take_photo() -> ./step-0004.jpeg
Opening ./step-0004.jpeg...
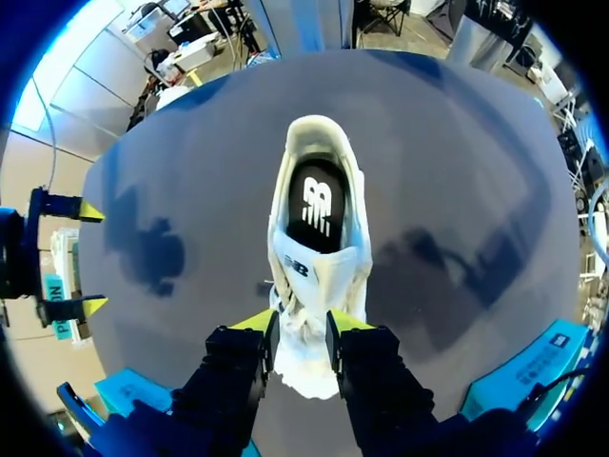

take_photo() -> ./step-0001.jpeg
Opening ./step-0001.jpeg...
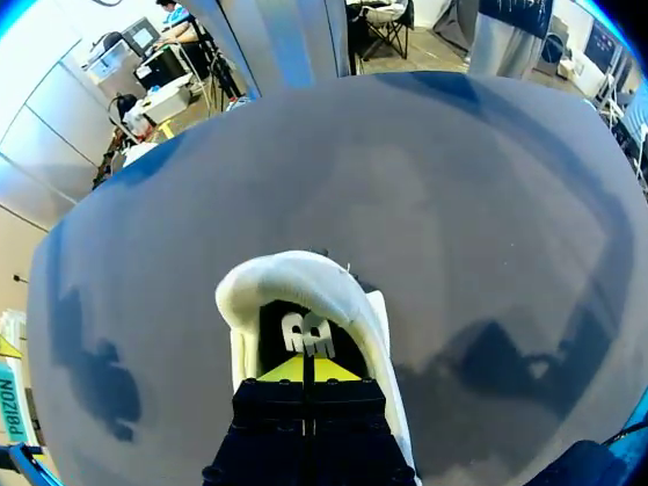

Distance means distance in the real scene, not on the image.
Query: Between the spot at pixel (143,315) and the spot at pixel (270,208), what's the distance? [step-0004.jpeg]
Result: Looks like 0.339 m.
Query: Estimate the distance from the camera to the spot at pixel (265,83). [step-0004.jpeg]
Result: I'd estimate 0.279 m.
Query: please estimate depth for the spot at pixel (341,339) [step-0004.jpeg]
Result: The camera is 0.087 m from the spot at pixel (341,339).
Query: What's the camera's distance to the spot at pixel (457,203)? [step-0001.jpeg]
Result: I'd say 0.202 m.
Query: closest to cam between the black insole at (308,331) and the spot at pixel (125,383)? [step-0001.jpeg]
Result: The closer one is the black insole at (308,331).
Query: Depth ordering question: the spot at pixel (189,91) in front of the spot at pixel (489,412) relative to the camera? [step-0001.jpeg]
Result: no
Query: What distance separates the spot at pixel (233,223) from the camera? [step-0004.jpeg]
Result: 0.262 m.
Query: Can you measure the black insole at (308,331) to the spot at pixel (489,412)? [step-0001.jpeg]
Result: Estimated: 0.184 m.
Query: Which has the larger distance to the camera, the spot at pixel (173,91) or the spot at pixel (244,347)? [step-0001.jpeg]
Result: It's the spot at pixel (173,91).
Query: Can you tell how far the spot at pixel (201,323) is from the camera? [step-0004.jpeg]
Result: Its depth is about 0.257 m.
